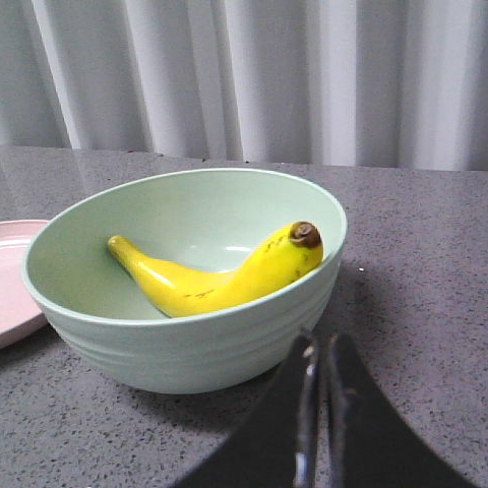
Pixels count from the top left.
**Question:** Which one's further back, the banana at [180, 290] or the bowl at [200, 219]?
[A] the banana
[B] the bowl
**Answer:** B

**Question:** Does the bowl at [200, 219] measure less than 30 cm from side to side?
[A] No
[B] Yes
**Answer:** B

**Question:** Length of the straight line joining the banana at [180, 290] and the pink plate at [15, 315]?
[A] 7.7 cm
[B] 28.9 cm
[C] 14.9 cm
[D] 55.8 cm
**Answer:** C

